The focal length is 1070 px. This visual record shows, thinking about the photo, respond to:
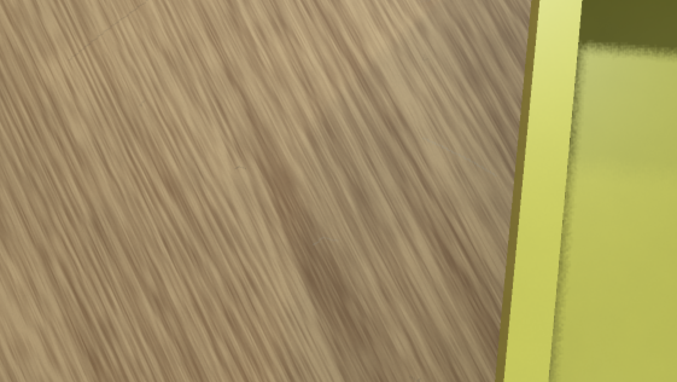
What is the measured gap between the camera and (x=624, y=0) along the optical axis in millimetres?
442

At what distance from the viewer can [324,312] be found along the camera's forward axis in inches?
17.49

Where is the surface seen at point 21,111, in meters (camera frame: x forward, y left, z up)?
(0.472, 0.140, 0.035)

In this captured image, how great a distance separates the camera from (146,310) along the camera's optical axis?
454 mm

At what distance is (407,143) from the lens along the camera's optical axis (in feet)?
1.472

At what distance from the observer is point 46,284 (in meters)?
0.461

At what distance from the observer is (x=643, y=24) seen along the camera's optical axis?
1.442 ft

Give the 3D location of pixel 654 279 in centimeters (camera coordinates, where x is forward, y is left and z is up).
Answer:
(42.6, -12.6, -3.5)

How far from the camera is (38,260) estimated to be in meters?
0.463

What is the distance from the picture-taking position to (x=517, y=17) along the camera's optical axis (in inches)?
17.70

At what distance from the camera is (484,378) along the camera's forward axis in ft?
1.420
